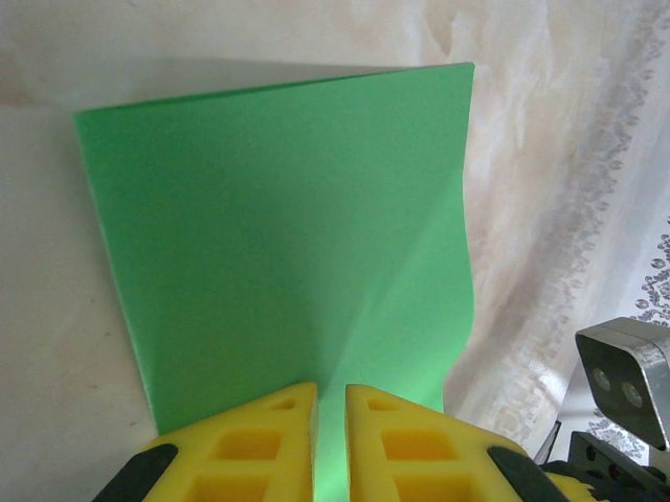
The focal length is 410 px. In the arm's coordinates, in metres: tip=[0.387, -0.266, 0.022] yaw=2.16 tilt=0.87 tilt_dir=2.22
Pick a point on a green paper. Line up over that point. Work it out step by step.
Green paper: pixel (283, 222)
Spot straight below the gripper: (319, 397)
Offset right in the picture ≈ -0.009 m
Offset up in the picture ≈ 0.044 m
Picture right, in the arm's axes = (cos(yaw), sin(yaw)) = (cos(2.16), sin(2.16)) = (-0.556, 0.831)
Picture up, in the arm's axes = (-sin(yaw), cos(yaw)) = (-0.831, -0.556)
Move = offset right × picture right + offset up × picture up = -0.009 × (-0.556, 0.831) + 0.044 × (-0.831, -0.556) = (-0.032, -0.032) m
Goal = tip + move = (0.387, -0.266) + (-0.032, -0.032) = (0.355, -0.298) m
Distance to move = √((-0.032)² + (-0.032)²) = 0.045 m
Lined up before moving (within 0.02 m)? 0.045 ≥ 0.02, so no
